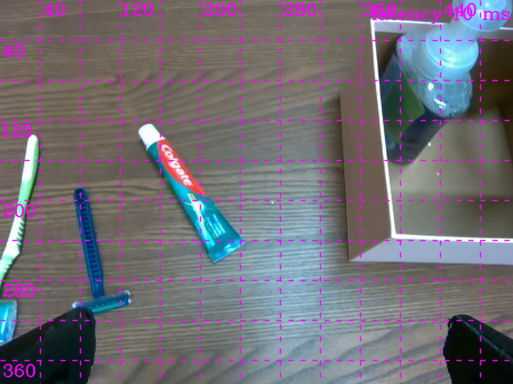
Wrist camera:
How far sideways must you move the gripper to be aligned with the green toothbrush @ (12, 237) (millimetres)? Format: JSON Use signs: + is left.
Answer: {"left_mm": 227}
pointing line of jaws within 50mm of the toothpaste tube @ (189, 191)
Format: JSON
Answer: {"value": false}
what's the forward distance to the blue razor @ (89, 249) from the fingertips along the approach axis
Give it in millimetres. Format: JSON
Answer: {"value_mm": 189}
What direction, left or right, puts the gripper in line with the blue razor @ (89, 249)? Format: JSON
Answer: {"value": "left"}
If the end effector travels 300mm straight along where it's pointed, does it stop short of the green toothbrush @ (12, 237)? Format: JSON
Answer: {"value": false}
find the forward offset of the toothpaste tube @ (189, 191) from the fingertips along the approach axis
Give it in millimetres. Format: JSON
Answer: {"value_mm": 222}
